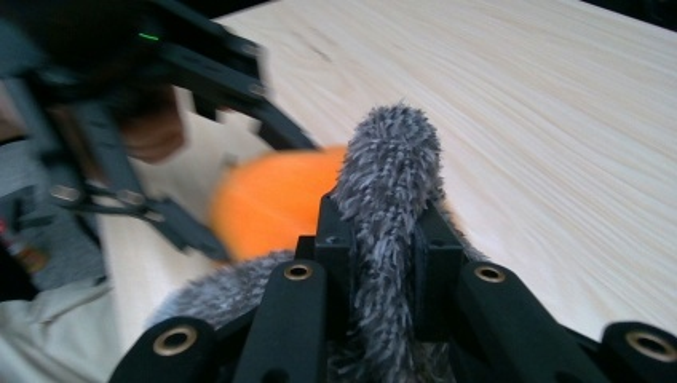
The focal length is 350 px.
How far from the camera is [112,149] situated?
0.140m

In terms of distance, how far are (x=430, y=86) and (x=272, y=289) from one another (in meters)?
0.331

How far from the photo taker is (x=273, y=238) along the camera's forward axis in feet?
0.394

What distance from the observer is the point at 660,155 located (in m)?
0.271

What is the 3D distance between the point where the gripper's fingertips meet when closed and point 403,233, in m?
0.032

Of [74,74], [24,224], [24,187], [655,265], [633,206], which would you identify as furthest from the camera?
[24,187]

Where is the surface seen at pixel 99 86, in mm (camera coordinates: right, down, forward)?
(-99, -44, 144)

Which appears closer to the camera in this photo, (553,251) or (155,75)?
(155,75)

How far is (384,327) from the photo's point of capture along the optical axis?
73mm

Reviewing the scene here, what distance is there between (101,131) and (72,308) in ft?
0.938

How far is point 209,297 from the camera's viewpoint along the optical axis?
9.0cm

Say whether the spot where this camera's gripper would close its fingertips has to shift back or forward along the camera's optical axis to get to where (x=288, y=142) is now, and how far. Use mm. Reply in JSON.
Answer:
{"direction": "forward", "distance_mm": 51}

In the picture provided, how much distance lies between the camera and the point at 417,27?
0.433 m

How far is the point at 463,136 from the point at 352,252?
0.845 feet

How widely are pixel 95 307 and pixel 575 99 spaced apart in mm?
498

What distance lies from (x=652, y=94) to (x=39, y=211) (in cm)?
161.7

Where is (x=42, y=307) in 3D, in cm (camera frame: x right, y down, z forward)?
(-29.4, 11.5, 34.2)

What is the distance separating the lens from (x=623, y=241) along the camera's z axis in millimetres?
227

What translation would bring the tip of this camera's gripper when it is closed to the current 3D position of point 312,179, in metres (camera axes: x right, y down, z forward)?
(-0.018, -0.011, 0.012)

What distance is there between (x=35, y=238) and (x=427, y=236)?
1.469 meters

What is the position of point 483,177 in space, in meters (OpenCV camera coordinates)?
(0.113, -0.010, 0.271)

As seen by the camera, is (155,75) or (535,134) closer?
(155,75)

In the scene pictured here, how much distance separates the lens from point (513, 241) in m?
0.234

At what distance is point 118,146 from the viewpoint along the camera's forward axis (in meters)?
0.141

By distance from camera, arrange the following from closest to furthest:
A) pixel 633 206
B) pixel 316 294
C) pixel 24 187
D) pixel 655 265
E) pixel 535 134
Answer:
pixel 316 294, pixel 655 265, pixel 633 206, pixel 535 134, pixel 24 187

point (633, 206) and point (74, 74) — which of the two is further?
point (633, 206)

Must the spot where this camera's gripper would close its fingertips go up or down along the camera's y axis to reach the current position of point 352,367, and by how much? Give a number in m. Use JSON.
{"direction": "down", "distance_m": 0.030}
